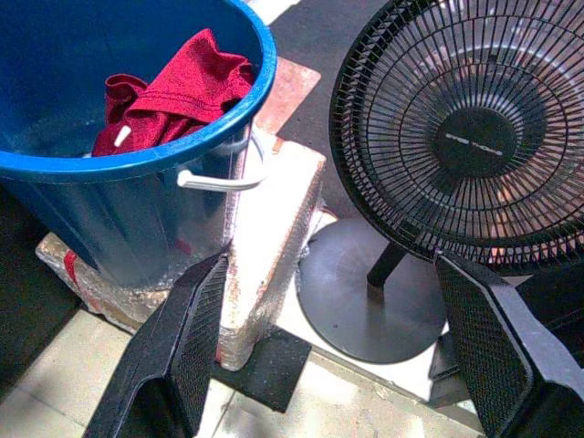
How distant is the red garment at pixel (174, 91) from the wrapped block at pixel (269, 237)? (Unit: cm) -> 28.3 cm
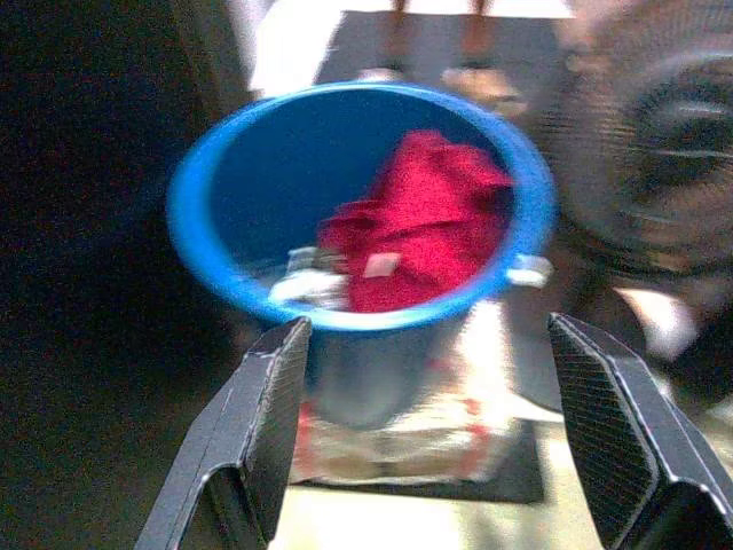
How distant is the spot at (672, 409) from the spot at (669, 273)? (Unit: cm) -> 62.6 cm
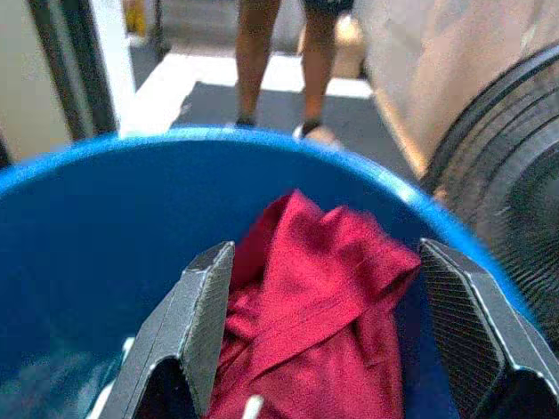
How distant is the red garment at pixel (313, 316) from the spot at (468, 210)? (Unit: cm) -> 22.2 cm
